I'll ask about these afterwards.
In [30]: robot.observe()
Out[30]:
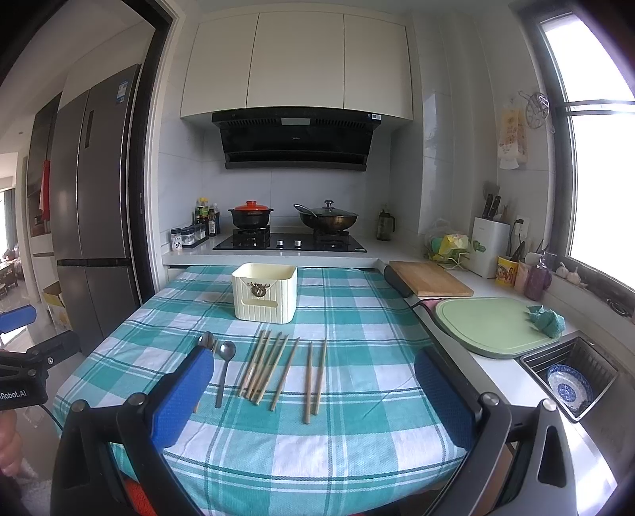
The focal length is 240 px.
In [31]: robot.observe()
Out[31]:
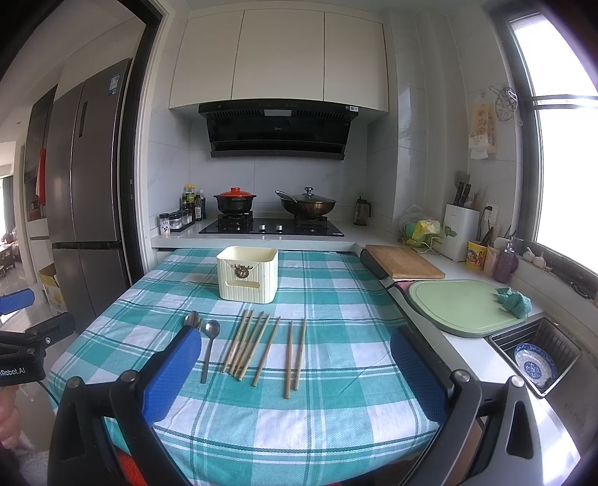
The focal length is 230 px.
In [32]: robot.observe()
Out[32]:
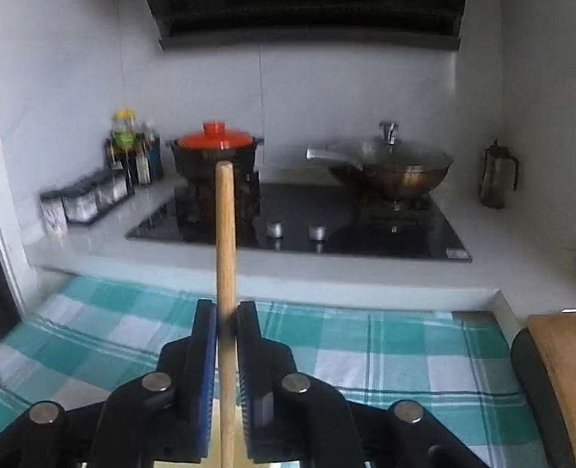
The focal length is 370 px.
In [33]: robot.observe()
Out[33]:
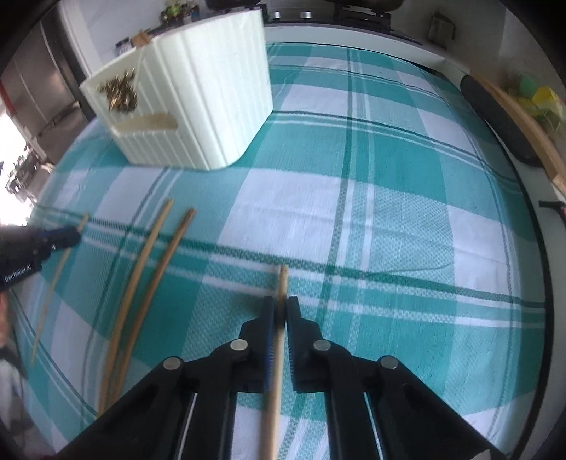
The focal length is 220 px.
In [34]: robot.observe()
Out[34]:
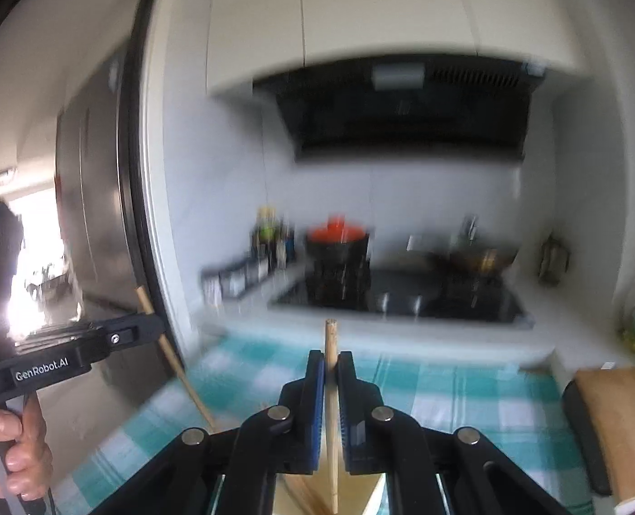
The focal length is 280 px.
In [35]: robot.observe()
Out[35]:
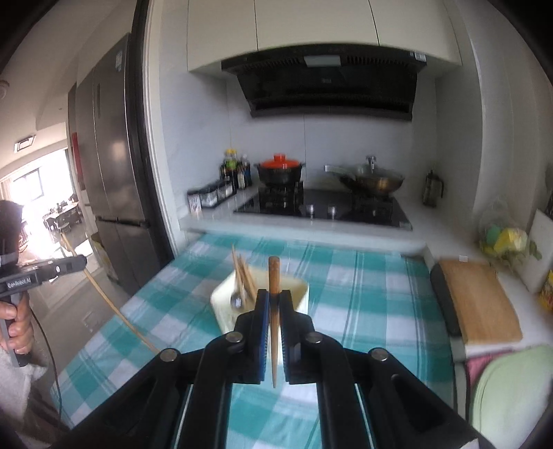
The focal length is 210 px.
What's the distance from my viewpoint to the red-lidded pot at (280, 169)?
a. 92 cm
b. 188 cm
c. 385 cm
a
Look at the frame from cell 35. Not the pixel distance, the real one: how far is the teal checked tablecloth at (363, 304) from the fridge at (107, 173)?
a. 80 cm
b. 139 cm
b
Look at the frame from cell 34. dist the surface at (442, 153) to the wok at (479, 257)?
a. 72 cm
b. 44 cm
b
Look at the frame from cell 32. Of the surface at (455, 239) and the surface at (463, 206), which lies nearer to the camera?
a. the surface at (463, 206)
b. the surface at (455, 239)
b
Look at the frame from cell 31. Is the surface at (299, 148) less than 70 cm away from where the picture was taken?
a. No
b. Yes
a
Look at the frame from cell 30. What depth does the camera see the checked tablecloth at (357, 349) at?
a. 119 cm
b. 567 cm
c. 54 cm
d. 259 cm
c
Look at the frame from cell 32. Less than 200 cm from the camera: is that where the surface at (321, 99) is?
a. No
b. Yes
b
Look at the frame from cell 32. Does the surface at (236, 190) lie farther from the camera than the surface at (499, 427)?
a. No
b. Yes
b
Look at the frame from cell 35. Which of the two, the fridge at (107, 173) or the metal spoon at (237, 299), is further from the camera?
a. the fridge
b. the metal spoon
a
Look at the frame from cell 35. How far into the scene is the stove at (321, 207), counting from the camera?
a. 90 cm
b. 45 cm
a
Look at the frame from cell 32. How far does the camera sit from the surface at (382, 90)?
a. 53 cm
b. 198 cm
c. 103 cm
c
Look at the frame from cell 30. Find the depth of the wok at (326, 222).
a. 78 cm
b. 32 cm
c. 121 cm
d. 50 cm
c
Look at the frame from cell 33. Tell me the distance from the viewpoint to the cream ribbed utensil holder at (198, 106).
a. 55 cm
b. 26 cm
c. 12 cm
c
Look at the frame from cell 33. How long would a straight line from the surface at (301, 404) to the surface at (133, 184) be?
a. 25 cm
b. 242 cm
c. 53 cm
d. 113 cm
a
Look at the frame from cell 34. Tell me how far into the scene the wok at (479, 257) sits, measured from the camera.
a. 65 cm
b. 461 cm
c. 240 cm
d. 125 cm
a
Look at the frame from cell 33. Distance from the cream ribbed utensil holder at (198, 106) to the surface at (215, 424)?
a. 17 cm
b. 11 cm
a
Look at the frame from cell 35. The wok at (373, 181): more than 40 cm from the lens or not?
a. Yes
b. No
a
